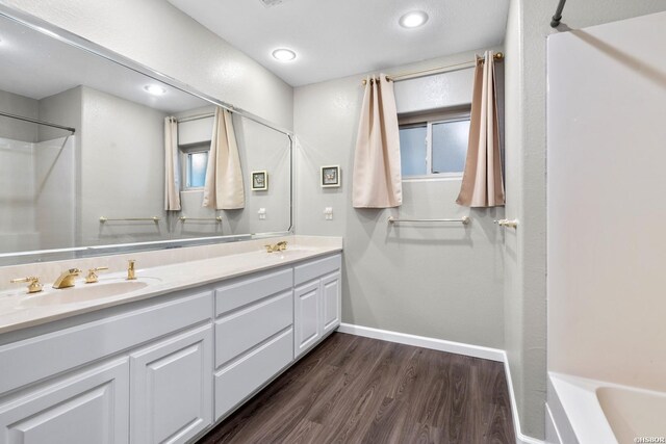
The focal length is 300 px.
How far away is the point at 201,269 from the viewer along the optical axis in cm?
168

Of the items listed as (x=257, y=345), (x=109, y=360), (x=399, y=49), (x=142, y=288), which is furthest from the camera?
(x=399, y=49)

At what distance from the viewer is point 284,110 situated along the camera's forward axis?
295 centimetres

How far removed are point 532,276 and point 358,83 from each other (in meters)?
2.20

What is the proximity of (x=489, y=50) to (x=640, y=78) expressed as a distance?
54.7 inches

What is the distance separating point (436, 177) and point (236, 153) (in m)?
1.68

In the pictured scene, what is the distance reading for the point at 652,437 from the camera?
98 cm

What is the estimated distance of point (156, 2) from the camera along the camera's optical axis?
1.76m

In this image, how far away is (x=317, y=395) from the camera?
186 centimetres

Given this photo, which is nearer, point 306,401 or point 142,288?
point 142,288

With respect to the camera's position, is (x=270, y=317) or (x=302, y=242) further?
(x=302, y=242)

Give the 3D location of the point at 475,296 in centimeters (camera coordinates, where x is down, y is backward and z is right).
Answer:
(60, -238, 113)

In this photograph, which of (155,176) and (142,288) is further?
(155,176)

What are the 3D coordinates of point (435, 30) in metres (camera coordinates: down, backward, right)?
(-1.37, -2.13, 0.73)

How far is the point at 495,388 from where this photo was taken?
1.95 metres

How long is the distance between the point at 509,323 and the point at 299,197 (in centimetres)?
208

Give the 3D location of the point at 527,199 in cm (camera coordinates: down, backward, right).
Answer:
(-10, -131, 85)

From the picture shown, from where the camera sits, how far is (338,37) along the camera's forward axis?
2.21 m

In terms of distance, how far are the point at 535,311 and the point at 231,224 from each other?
205 centimetres

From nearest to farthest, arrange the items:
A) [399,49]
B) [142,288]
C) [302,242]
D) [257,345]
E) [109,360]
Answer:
[109,360]
[142,288]
[257,345]
[399,49]
[302,242]

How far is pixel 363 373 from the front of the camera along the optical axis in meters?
2.12

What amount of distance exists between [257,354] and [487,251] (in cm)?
183

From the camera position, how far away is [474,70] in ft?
7.71
